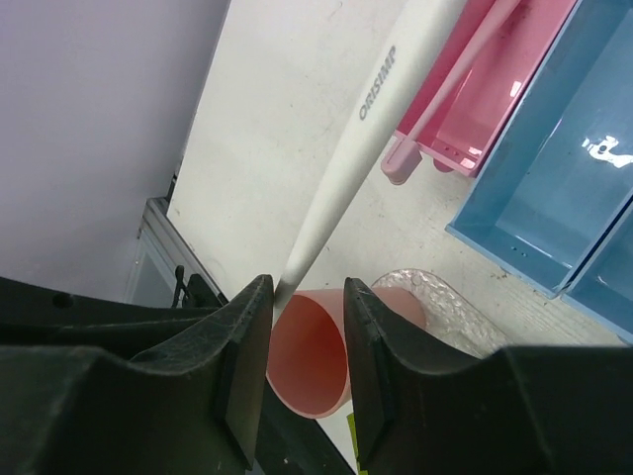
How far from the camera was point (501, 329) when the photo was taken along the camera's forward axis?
0.992 ft

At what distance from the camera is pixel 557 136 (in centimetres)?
26.8

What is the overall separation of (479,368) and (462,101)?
1.036 ft

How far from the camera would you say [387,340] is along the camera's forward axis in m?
0.083

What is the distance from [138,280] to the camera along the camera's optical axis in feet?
2.474

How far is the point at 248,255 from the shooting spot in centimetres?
51.8

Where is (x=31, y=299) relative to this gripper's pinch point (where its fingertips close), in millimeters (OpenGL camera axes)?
(-115, -8, -11)

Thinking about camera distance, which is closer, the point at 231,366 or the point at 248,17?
the point at 231,366

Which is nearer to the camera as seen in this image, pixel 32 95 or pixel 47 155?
pixel 32 95

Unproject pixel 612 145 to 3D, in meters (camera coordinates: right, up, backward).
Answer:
(0.191, 0.058, -0.246)

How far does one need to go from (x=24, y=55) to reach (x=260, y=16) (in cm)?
28.8

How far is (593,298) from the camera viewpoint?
0.715 feet

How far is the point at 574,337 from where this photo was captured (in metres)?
0.270

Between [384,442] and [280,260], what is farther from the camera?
[280,260]

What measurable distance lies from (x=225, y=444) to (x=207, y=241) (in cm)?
53.5

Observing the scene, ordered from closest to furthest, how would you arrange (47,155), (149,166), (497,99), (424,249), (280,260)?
(497,99)
(424,249)
(280,260)
(47,155)
(149,166)

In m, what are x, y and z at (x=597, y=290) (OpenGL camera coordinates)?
(0.175, -0.033, -0.237)

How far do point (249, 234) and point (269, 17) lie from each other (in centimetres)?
26.7

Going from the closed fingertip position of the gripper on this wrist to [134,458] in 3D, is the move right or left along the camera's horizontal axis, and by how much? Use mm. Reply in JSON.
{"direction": "left", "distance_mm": 17}

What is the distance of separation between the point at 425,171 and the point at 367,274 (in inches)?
4.53

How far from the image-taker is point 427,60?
8.3cm

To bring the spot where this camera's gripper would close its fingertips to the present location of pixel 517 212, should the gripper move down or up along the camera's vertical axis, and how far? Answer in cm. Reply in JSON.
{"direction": "up", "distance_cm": 3.6}

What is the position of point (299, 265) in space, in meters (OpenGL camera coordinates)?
(-0.005, -0.010, -0.130)

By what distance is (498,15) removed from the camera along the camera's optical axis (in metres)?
0.264

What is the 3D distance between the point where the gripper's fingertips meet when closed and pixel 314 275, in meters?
0.290

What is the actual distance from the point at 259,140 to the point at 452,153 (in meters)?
0.259

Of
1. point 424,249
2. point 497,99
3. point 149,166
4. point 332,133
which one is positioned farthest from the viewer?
point 149,166
